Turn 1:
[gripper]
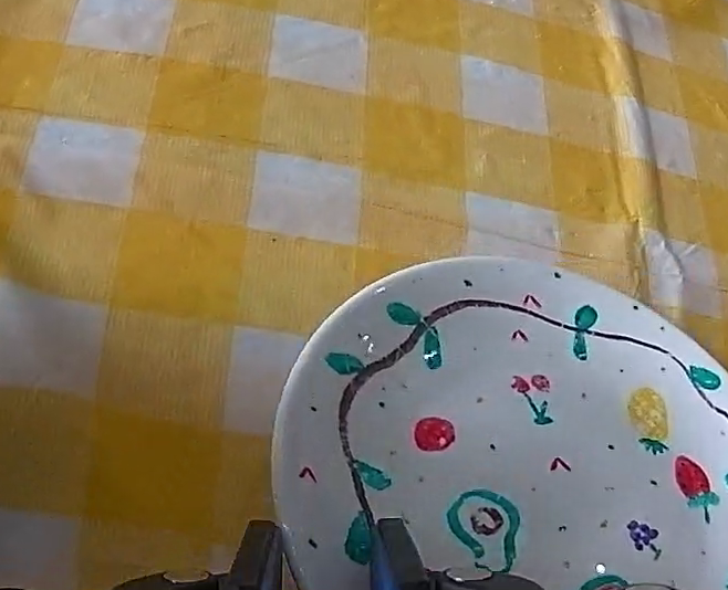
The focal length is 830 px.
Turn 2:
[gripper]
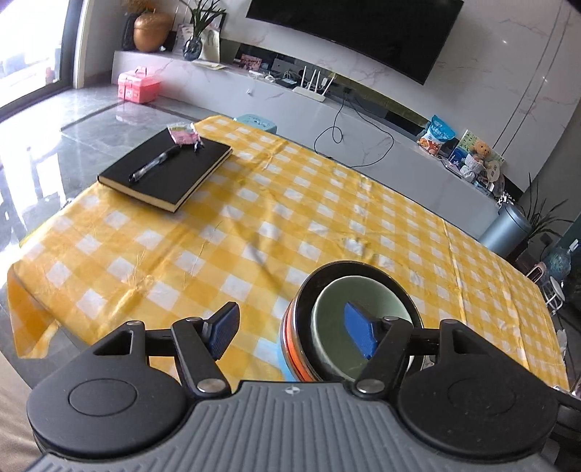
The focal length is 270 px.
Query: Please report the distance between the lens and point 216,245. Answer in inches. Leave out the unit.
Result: 12.7
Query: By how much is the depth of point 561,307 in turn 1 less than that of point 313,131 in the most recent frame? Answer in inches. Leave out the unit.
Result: 51.5
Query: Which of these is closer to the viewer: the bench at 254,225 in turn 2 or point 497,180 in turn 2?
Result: bench at 254,225 in turn 2
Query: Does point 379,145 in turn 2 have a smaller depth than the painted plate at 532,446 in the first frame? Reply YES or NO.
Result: NO
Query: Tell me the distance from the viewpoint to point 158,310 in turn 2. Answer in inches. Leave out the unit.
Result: 9.4
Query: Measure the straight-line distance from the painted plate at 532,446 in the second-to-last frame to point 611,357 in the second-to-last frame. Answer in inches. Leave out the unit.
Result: 1.3
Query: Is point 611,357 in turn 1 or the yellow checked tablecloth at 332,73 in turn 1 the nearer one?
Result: point 611,357 in turn 1
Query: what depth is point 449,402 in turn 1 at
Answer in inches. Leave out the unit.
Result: 7.5
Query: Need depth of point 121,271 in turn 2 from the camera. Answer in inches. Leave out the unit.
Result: 9.9
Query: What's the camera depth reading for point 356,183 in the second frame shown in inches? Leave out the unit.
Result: 22.5
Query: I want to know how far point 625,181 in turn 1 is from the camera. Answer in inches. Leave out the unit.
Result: 10.4
